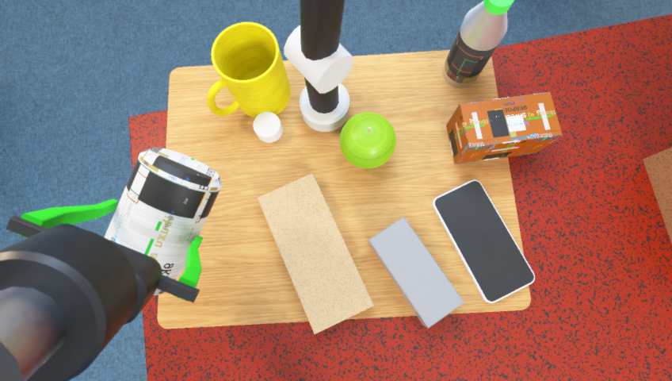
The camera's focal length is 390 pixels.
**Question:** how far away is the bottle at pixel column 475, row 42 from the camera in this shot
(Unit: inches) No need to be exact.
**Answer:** Estimated at 19 inches.

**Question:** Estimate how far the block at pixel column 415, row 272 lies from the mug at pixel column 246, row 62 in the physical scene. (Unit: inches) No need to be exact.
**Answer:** That's roughly 15 inches.

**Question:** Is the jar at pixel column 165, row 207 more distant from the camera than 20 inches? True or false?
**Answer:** false

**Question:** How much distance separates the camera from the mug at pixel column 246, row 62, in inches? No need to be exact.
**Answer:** About 22 inches.

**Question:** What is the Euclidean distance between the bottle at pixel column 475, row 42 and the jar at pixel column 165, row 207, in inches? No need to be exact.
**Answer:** 16 inches or so.

